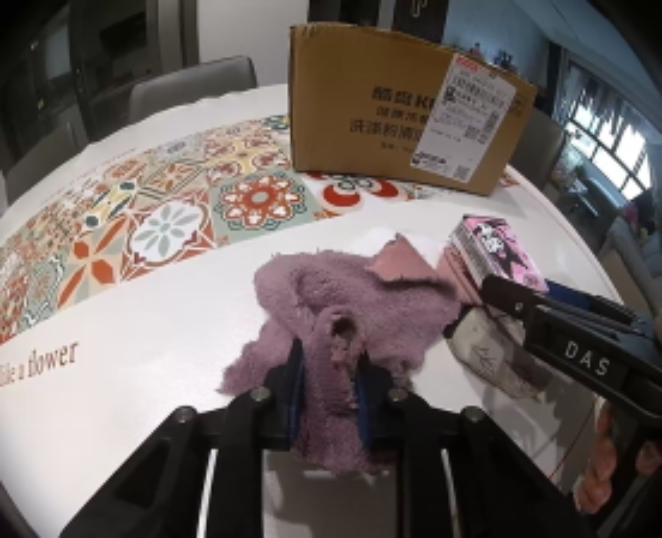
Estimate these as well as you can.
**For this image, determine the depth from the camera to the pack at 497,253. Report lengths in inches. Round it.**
Roughly 5 inches

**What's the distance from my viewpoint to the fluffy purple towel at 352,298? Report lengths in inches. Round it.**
Roughly 5 inches

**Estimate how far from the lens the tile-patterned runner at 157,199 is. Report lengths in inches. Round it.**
Roughly 8 inches

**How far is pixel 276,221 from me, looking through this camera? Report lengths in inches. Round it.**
Roughly 8 inches

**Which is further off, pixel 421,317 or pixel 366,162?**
Pixel 366,162

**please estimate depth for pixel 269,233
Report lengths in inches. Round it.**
Roughly 7 inches

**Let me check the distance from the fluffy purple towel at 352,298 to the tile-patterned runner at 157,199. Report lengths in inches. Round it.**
Roughly 9 inches

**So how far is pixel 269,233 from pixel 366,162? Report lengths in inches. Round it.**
Roughly 5 inches

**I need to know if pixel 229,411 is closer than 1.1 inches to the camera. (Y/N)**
N

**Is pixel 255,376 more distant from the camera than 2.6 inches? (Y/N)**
Y

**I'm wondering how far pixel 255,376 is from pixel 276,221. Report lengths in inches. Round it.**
Roughly 5 inches

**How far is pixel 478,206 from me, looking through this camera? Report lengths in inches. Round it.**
Roughly 9 inches

